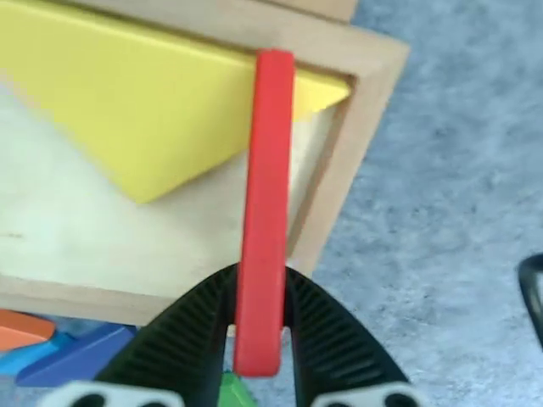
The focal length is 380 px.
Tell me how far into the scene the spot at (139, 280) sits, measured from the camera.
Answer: approximately 143 mm
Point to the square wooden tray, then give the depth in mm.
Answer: (355, 153), 107 mm
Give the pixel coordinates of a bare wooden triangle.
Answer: not visible
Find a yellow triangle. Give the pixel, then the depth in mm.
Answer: (145, 109), 96 mm
